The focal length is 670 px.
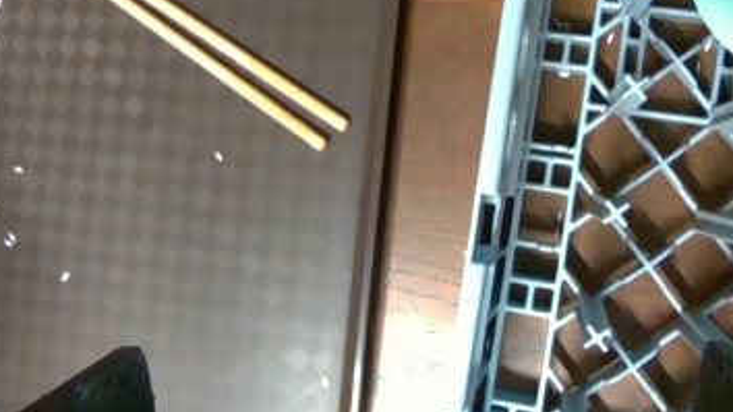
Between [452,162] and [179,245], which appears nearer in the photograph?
[452,162]

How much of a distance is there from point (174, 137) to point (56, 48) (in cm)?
10.4

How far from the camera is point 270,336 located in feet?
1.362

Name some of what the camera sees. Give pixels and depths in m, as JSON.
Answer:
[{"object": "wooden chopsticks", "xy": [185, 46], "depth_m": 0.423}, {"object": "grey dishwasher rack", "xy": [603, 303], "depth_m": 0.359}]

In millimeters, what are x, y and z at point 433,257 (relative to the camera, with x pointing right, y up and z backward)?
(40, -29, -390)

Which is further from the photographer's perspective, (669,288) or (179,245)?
(179,245)

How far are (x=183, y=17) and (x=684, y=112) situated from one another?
0.302 meters

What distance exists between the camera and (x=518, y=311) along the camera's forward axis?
1.188 ft

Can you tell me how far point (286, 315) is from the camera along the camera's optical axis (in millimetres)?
412

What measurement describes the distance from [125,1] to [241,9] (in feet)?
0.263

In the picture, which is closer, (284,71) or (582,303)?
(582,303)

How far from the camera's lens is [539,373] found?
369mm

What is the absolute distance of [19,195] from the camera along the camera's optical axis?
0.460 metres

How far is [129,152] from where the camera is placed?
17.21 inches

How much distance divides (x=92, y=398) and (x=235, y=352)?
34.7 cm

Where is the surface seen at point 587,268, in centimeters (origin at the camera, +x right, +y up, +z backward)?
(12.1, -3.4, -36.3)

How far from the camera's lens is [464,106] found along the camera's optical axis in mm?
381

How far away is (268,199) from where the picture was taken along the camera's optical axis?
0.413m
